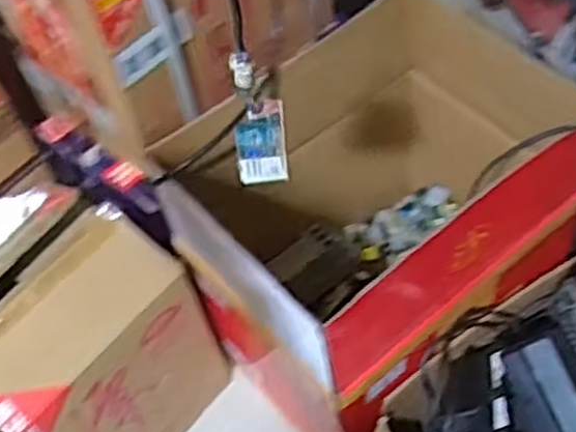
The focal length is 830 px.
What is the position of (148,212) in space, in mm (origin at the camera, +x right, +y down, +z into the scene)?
(-150, -2, 912)

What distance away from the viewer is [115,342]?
87.4 cm

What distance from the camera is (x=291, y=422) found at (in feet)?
3.510

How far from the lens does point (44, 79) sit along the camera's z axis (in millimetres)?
946

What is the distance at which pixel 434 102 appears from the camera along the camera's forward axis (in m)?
1.066

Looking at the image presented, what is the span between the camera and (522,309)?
3.149ft

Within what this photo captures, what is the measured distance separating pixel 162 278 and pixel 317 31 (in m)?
0.338

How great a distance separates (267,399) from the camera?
1.096 metres

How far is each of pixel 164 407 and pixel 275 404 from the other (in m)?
0.148

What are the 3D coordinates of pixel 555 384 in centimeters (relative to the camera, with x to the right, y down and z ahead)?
(26.3, 16.6, 78.5)

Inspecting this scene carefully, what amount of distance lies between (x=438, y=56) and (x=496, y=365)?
1.280 feet

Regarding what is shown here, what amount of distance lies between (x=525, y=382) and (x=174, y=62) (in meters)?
0.483

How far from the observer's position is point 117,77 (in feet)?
2.708

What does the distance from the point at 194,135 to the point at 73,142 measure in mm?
206

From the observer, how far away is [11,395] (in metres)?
0.831

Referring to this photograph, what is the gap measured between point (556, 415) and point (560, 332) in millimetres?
112

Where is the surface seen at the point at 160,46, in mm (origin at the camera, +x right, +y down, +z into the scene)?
(-124, -165, 834)

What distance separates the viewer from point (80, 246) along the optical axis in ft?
3.022
